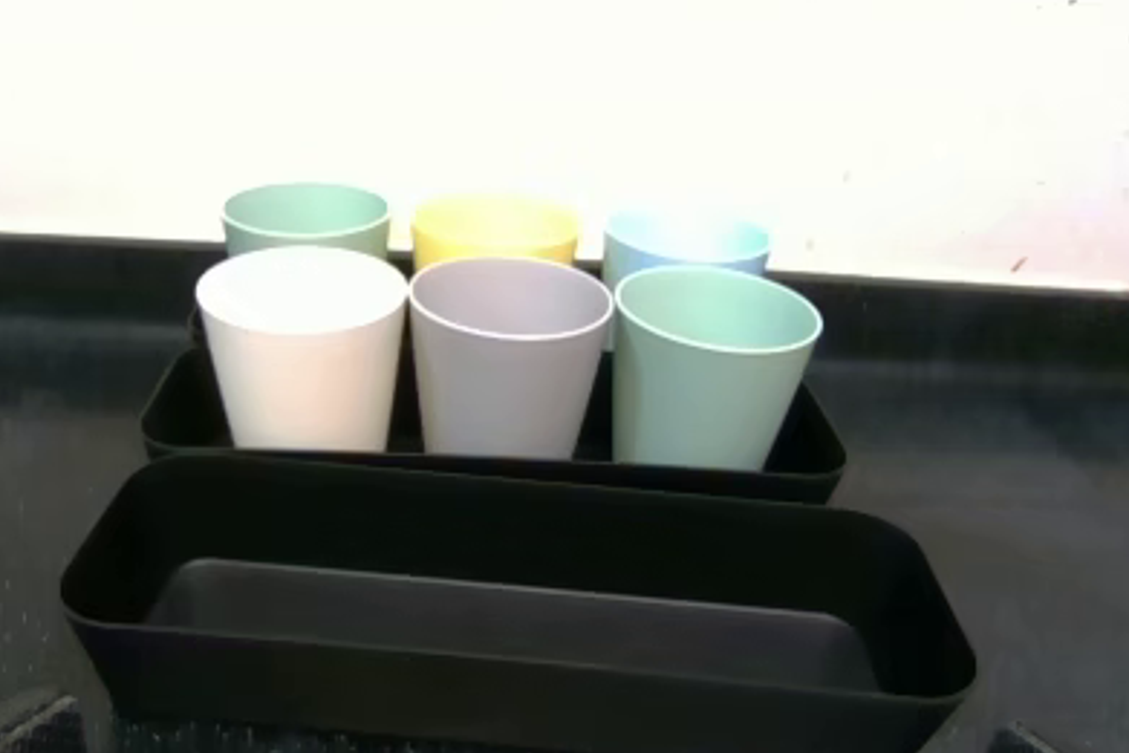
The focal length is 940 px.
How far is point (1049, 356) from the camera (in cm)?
49.5
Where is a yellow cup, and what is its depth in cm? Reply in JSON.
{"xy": [466, 226], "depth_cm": 43.9}
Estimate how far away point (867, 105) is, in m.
0.437
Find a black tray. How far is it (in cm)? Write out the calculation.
Position in the image: (697, 696)
Endpoints: (65, 575), (971, 653)
Span in pixels = √((971 − 65)² + (653 − 575)²) = 909 px
Physical span ≈ 26.0 cm
Distance from the camera = focal length × physical span ÷ span in pixels = 940 × 26.0 ÷ 909 = 26.9 cm
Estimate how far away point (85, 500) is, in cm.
36.8
